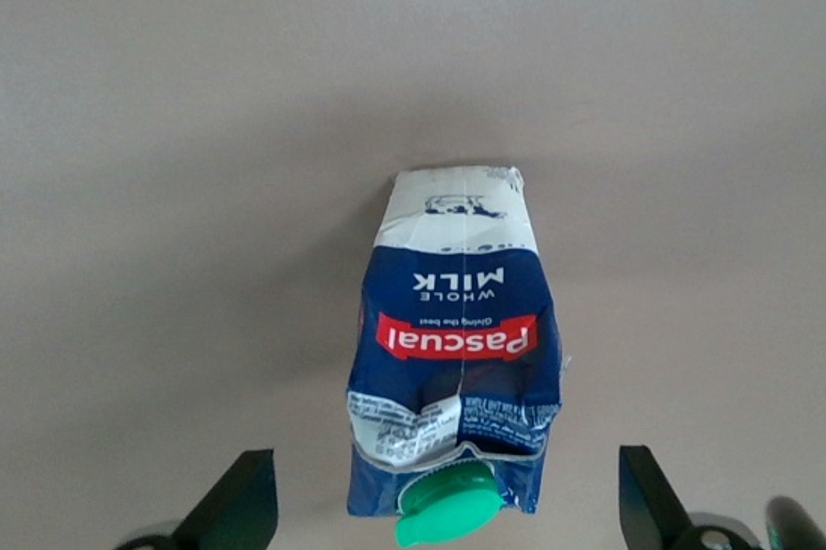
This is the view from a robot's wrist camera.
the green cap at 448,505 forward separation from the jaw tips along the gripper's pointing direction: 0.011 m
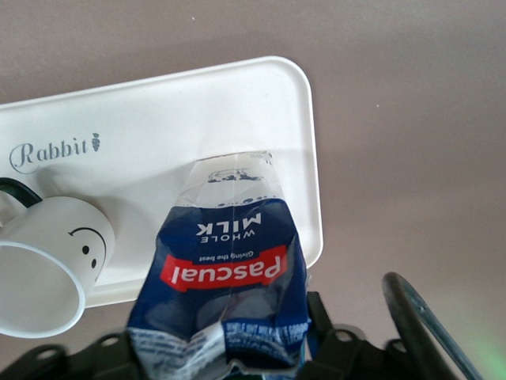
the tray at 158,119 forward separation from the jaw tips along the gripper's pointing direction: 0.118 m
